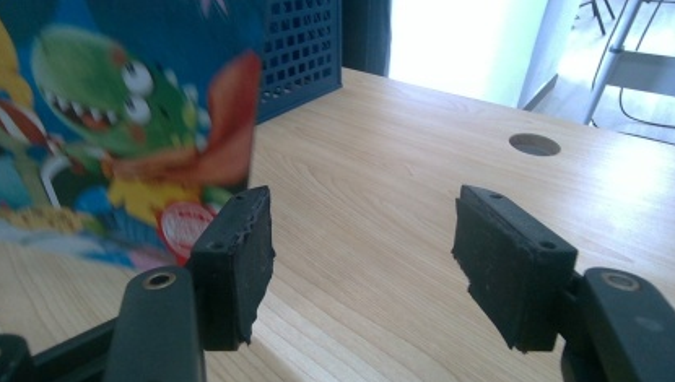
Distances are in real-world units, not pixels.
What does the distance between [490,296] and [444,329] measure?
0.460 ft

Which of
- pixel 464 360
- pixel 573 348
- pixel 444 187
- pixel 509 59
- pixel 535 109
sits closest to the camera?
pixel 573 348

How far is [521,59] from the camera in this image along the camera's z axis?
1591 millimetres

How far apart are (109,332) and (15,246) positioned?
11.50 inches

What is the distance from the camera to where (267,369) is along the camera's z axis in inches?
7.41

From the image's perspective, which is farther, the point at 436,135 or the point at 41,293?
the point at 436,135

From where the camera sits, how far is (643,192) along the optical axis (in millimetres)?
307

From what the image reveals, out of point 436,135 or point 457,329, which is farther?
point 436,135

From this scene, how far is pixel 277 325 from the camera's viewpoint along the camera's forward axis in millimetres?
209

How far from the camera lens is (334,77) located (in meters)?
0.50

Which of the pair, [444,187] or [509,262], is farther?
[444,187]

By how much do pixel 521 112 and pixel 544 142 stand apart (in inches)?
2.76

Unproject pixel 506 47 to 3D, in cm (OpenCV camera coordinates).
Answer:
(76.7, -65.0, 160.3)

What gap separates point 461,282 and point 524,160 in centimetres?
18.4

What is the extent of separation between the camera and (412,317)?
21.2 centimetres

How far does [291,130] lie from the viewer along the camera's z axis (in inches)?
16.27

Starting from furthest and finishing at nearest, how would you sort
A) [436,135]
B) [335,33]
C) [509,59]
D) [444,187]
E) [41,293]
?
[509,59]
[335,33]
[436,135]
[444,187]
[41,293]

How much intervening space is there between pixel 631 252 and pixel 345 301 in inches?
8.20

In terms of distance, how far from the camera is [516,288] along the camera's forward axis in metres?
0.07

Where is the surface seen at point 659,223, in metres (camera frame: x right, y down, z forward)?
(0.250, 0.025, 0.275)

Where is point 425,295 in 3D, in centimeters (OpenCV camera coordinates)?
(5.6, 6.7, 22.6)

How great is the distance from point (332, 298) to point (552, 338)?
0.17 m

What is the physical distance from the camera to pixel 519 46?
5.159 feet
